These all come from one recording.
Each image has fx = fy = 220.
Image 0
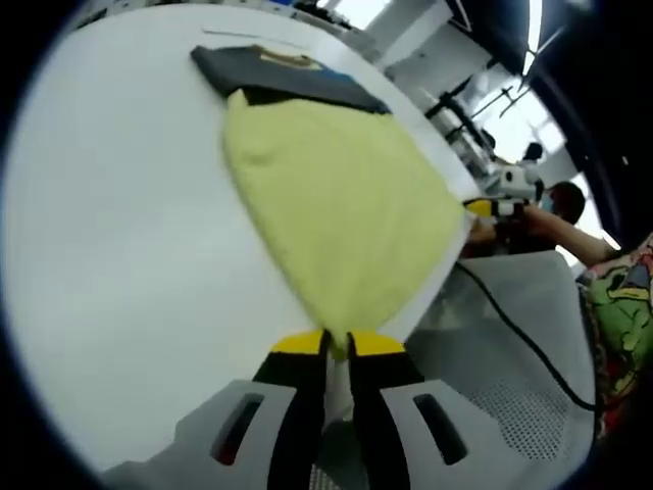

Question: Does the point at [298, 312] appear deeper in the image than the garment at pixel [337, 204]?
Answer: No.

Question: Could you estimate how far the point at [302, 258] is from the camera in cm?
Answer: It's about 13.7 cm away.

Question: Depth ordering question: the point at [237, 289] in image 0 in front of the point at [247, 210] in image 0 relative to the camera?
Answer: Yes.

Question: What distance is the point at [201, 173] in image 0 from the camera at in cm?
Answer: About 12.1 cm.

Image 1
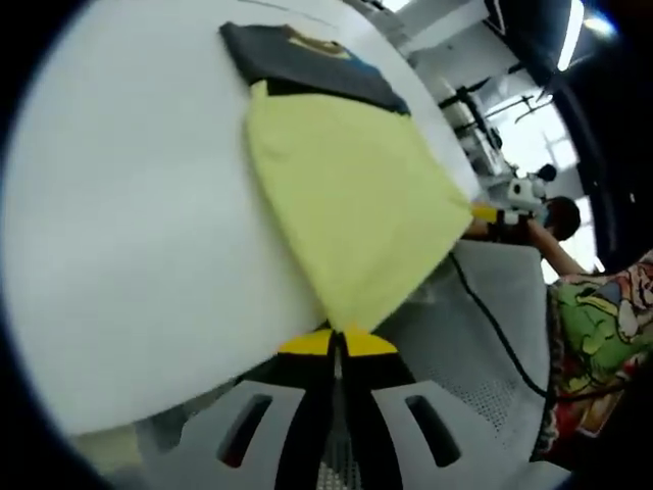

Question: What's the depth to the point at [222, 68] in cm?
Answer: That's 14.7 cm.

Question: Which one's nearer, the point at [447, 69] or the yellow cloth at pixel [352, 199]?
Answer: The yellow cloth at pixel [352, 199], I think.

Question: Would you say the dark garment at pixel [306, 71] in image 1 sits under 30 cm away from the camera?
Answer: Yes.

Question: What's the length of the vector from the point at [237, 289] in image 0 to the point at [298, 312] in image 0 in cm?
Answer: Somewhere around 3.8 cm.

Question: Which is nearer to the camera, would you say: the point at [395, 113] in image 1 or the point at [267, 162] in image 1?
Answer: The point at [267, 162] in image 1 is the nearer one.

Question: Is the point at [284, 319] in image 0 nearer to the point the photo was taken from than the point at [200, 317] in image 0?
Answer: No.

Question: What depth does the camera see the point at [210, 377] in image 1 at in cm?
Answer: Estimated at 9.8 cm.

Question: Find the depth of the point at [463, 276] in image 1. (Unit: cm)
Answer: Approximately 22.1 cm.

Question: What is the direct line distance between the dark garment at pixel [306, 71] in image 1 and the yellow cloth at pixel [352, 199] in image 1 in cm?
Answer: It comes to 17.4 cm.

